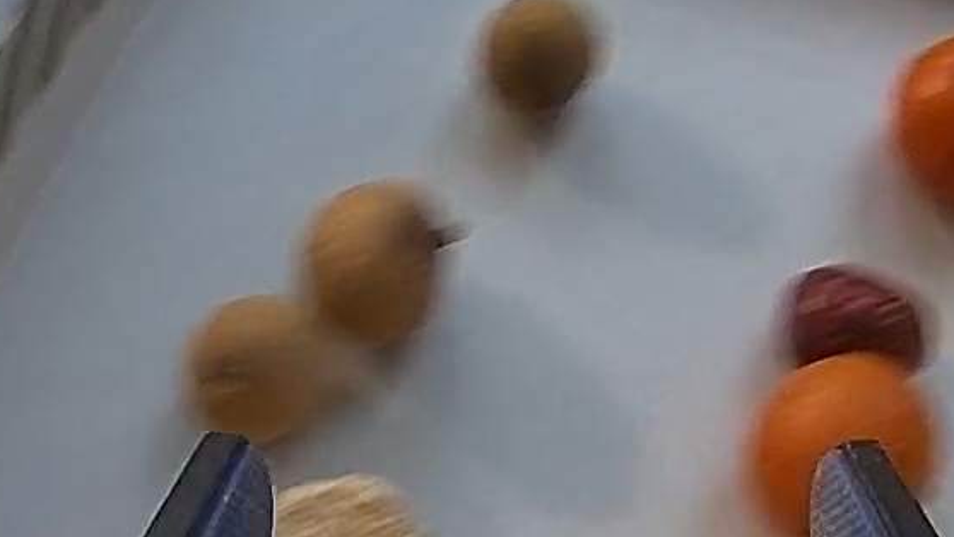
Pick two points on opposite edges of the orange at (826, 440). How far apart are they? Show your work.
Real span ≈ 2.9 cm
Endpoints: (751, 469), (926, 404)
Span in pixels = √((926 - 751)² + (469 - 404)²) = 187 px
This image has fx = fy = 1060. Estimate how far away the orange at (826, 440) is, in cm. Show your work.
Distance = focal length × real span / span in pixels = 1060 × 2.9 / 187 = 16.4 cm
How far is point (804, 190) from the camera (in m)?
0.207
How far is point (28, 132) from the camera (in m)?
0.194
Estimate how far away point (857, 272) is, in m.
0.182
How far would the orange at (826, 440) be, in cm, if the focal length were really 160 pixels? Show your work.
Distance = focal length × real span / span in pixels = 160 × 2.9 / 187 = 2.5 cm
